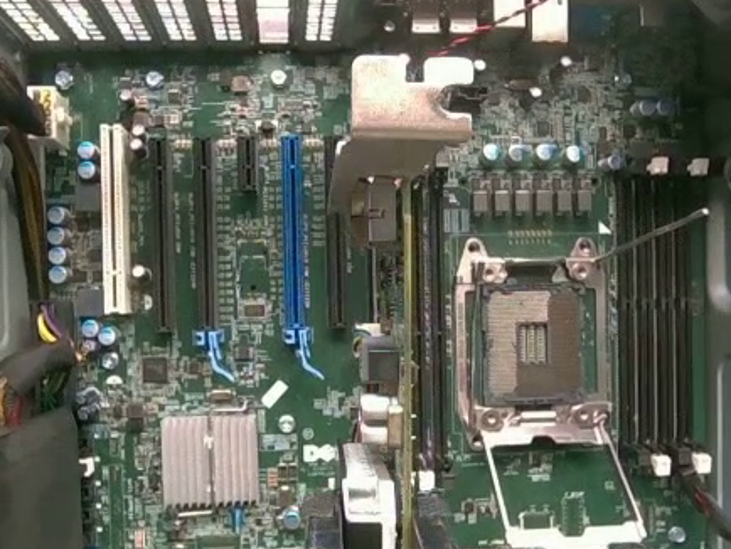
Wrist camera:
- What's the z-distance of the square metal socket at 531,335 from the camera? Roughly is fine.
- roughly 33 centimeters
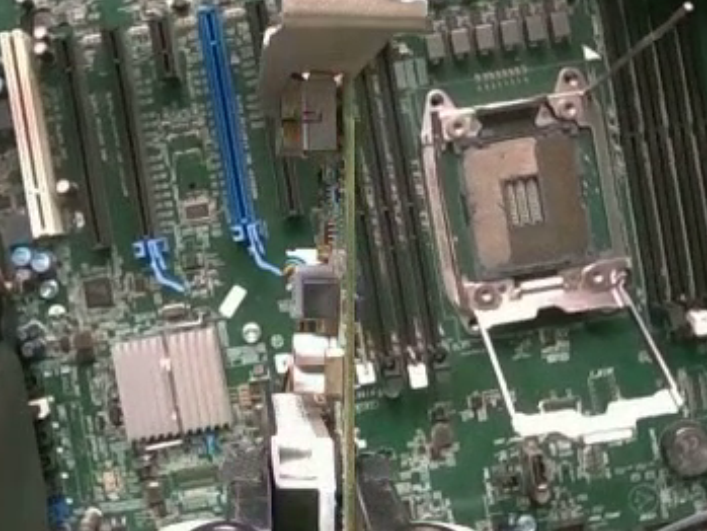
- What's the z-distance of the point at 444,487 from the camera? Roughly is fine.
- roughly 34 centimeters
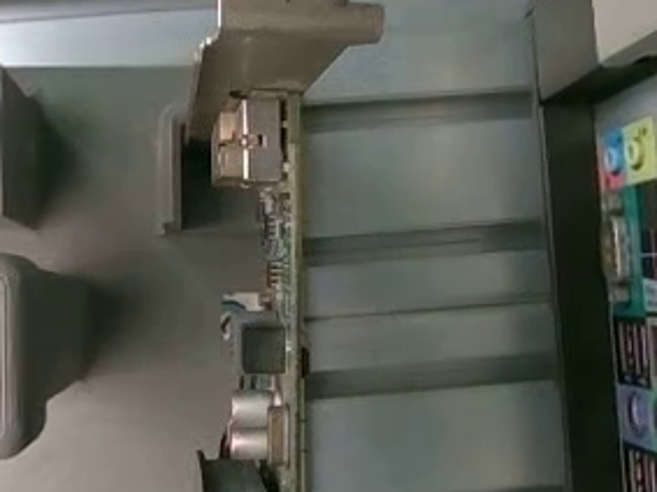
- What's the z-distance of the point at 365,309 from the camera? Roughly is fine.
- roughly 28 centimeters
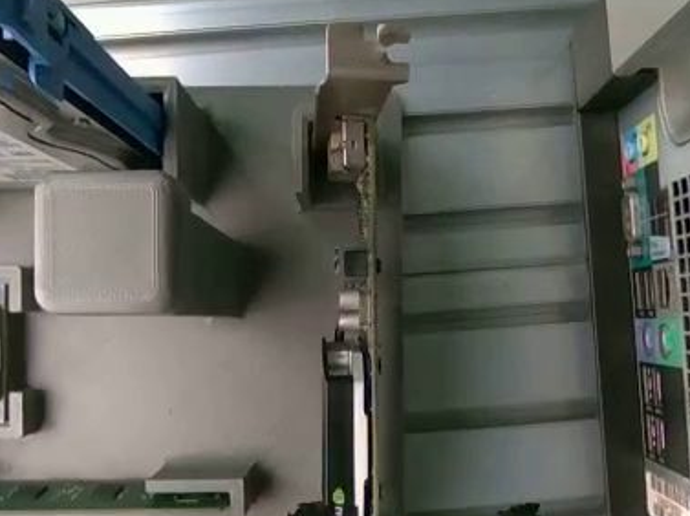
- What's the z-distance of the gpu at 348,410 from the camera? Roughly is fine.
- roughly 20 centimeters
